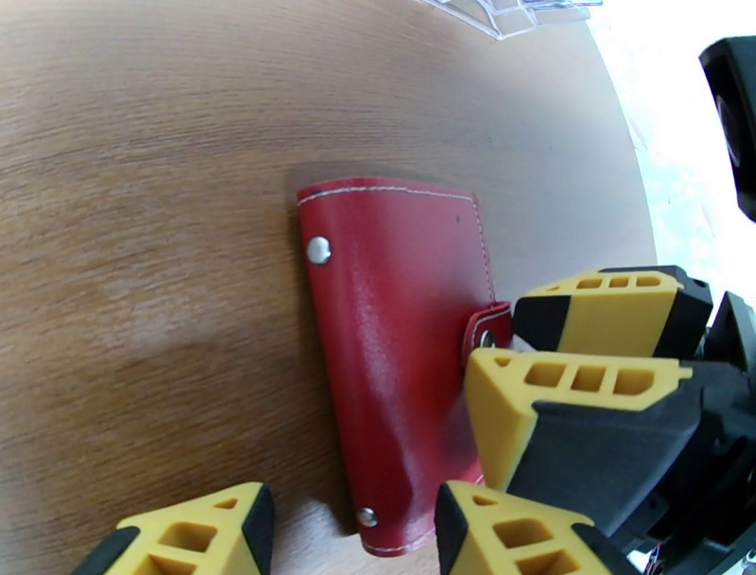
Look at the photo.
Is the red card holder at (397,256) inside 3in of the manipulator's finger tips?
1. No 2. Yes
2
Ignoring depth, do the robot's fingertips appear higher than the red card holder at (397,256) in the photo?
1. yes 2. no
2
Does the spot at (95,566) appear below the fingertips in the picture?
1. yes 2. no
1
